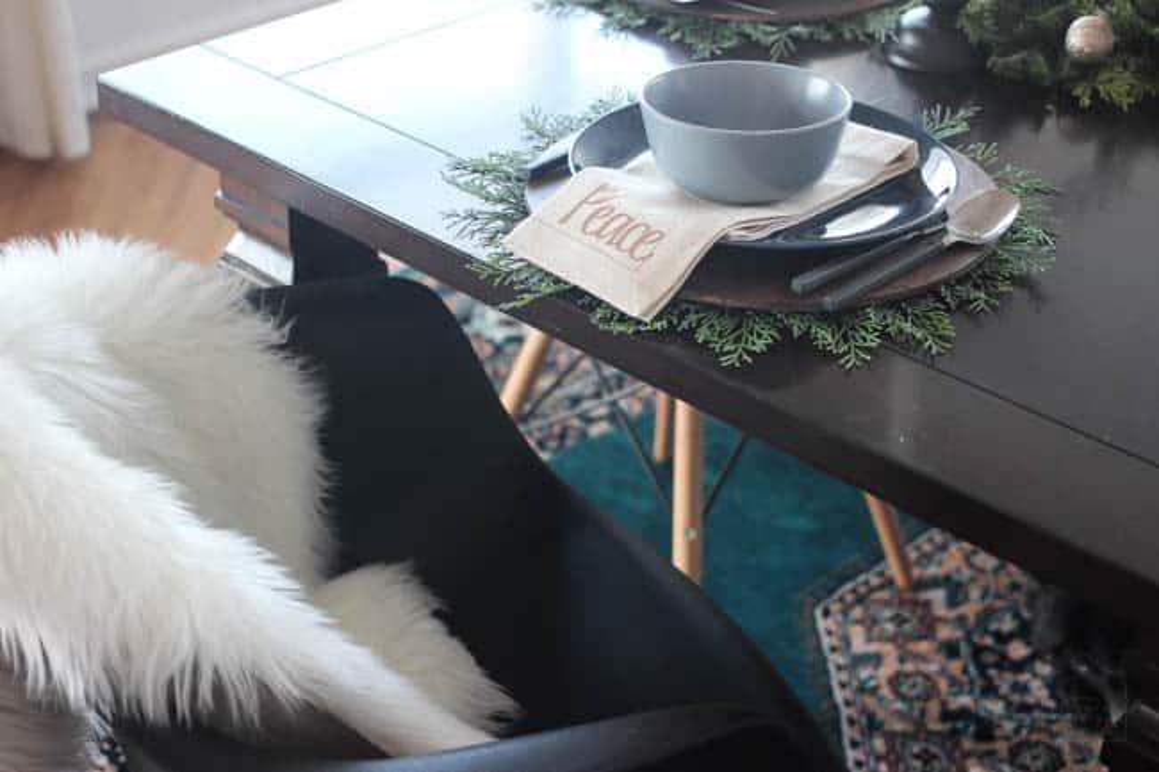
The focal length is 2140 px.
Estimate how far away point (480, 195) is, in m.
1.615
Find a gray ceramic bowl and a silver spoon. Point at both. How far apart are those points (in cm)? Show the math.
Gray ceramic bowl: pixel (744, 129), depth ≈ 159.3 cm
Silver spoon: pixel (958, 229), depth ≈ 152.8 cm
Difference across the image ≈ 16.7 cm
Depth difference = 159.3 − 152.8 = 6.5 cm
Distance = √(difference across the image² + depth difference²) = √(16.7² + 6.5²) = 17.9 cm
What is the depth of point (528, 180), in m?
1.621
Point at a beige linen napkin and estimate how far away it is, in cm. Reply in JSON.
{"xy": [673, 223], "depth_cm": 151.6}
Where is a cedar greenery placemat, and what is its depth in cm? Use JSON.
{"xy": [760, 325], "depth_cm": 146.5}
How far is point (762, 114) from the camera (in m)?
1.584
